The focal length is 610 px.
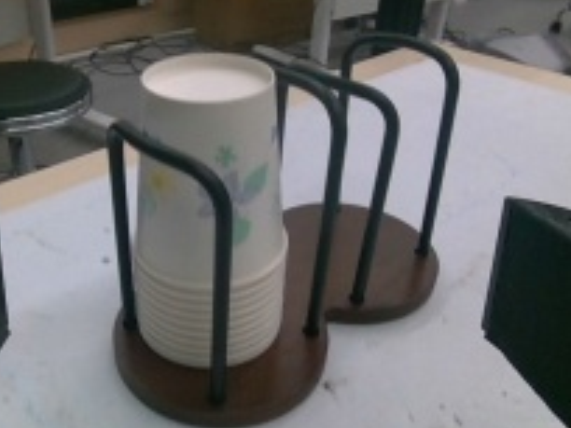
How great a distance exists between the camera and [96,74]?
2.345 metres

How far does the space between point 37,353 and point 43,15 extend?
1.684 m

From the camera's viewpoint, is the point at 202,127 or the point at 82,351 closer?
the point at 202,127

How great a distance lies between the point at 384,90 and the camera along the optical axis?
0.640 metres

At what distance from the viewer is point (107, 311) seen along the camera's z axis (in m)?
0.321

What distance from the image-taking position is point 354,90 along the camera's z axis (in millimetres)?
274

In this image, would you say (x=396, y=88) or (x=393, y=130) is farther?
(x=396, y=88)

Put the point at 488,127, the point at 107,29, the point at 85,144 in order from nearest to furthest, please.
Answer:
1. the point at 488,127
2. the point at 85,144
3. the point at 107,29

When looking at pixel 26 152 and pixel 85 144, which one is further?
pixel 85 144

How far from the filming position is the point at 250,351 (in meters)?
0.283

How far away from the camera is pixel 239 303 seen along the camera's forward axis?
0.862 feet

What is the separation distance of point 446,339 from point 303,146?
22.9cm

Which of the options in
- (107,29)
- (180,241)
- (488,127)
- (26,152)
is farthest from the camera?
(107,29)

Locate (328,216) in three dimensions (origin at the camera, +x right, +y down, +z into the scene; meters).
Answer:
(0.018, 0.001, 0.273)

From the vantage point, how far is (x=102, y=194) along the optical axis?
42.5 cm

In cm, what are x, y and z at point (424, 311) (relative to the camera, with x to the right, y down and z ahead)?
(7.4, 5.4, 34.8)

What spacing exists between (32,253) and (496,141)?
0.394 meters

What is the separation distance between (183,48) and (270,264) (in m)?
2.552

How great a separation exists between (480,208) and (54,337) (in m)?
0.301

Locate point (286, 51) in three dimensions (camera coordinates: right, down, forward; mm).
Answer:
(-3, -689, 2620)

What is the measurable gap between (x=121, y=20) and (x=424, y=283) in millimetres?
2574

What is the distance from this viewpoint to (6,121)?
1.059m

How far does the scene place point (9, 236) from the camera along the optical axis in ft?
1.214
